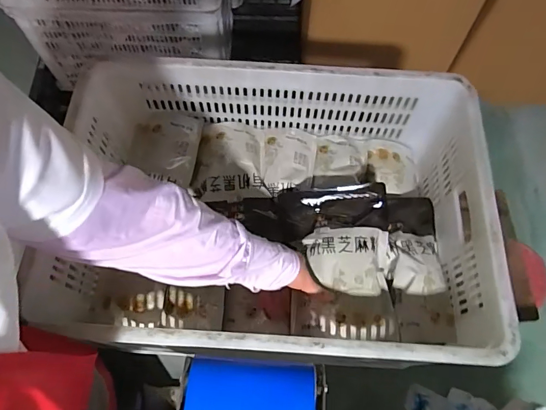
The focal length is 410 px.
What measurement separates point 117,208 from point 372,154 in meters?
0.539

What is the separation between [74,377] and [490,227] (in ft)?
1.669

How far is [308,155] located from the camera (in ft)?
2.446

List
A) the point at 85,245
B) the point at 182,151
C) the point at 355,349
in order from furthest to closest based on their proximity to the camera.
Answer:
the point at 182,151, the point at 355,349, the point at 85,245

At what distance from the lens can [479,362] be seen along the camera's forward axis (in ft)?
1.533

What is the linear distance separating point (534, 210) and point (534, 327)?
392 millimetres

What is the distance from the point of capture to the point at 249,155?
715 mm

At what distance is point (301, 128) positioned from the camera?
774mm

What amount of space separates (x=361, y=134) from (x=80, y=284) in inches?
21.68

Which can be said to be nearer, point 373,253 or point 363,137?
point 373,253

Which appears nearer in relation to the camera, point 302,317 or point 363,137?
point 302,317

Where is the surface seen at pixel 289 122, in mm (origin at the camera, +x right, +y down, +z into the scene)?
(31, -152, 754)

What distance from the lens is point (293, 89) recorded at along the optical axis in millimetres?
669

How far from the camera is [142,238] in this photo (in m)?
0.369

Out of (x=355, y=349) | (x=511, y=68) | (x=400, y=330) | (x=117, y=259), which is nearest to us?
(x=117, y=259)

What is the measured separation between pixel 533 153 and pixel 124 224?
164.4cm

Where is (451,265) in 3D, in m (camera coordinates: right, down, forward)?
(0.273, 0.093, 0.624)

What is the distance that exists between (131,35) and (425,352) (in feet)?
3.676

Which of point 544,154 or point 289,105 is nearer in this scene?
point 289,105

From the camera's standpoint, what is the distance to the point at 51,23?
1.124m

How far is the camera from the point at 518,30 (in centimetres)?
118.5

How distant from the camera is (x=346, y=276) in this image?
58.9 cm

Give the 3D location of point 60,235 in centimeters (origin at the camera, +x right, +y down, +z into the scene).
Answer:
(-15.1, 2.2, 29.0)
